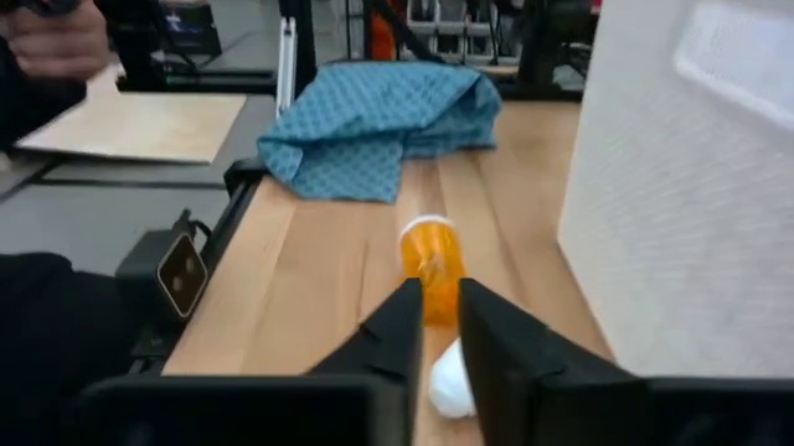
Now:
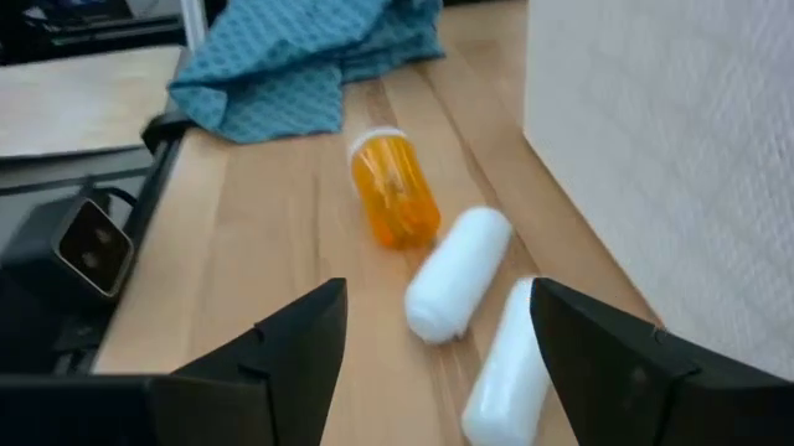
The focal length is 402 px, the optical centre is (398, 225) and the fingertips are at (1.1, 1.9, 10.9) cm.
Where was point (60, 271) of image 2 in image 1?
[157, 291]
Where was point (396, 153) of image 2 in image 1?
[442, 239]
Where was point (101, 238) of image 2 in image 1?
[188, 267]
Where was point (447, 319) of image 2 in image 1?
[463, 398]
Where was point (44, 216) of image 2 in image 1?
[150, 243]
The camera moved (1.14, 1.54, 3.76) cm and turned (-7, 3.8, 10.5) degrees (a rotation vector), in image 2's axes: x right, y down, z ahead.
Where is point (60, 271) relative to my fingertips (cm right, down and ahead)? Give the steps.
Same point in image 1: (157, 291)
Lens distortion: small
Corrected for the turn = (157, 291) rotated by (7, -3.8, -10.5) degrees = (137, 289)
Shift in x = 137 - 60 = 77 px
Pixels from centre = 137 - 398 = -261 px
Depth = (focal length · move right - pixels from centre · move ahead) / shift = (402 · 1.14 - (-261) · 3.76) / 77 = (458.28 - (-981.36)) / 77 = 1439.64 / 77 = 18.7 cm
Right of the camera ≈ -16.0 cm
Down from the camera ≈ 2.2 cm
Offset = (right, down, depth) - fingertips = (-16.0, 2.2, 18.7) - (1.1, 1.9, 10.9) = (-17.1, 0.3, 7.8) cm
Between the fingers? no
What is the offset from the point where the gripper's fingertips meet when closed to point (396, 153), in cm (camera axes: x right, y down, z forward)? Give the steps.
Same point in image 1: (442, 239)
Lens distortion: small
Corrected for the turn = (442, 239) rotated by (7, -3.8, -10.5) degrees = (413, 184)
Shift in y = 184 - 153 = 31 px
Pixels from centre = 184 - 225 = -41 px
Depth = (focal length · move down - pixels from centre · move ahead) / shift = (402 · 1.54 - (-41) · 3.76) / 31 = (619.08 - (-154.16)) / 31 = 773.24 / 31 = 24.9 cm
Right of the camera = (x - centre x) · depth / focal length = (396 - 398) · 24.9 / 402 = -0.1 cm
Down from the camera = (y - centre y) · depth / focal length = (153 - 225) · 24.9 / 402 = -4.5 cm
Offset = (right, down, depth) - fingertips = (-0.1, -4.5, 24.9) - (1.1, 1.9, 10.9) = (-1.2, -6.4, 14.0) cm
Between the fingers? no
